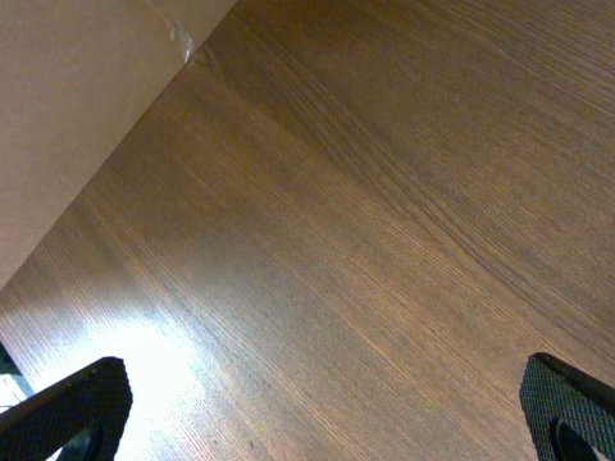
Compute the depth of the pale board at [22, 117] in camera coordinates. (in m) 0.387 m.
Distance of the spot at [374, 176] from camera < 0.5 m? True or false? True.
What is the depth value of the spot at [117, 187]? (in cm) 47.3 cm.
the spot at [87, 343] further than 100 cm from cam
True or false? False.
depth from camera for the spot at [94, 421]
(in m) 0.084 m.
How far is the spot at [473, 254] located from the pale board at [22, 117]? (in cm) 41.6 cm.
